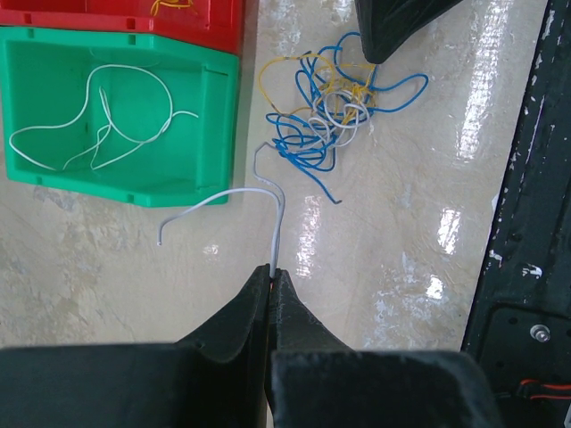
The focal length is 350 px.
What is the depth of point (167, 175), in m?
0.334
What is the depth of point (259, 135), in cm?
30.8
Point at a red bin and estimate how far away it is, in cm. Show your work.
Position in the image: (211, 24)
Opposite edges: (40, 27), (242, 27)
Size in the image = 242 - 40 = 202 px
Real size ~ 14.7 cm
Depth = focal length * real size / size in the image = 350 * 14.7 / 202 = 25.5 cm
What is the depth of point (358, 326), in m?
0.320
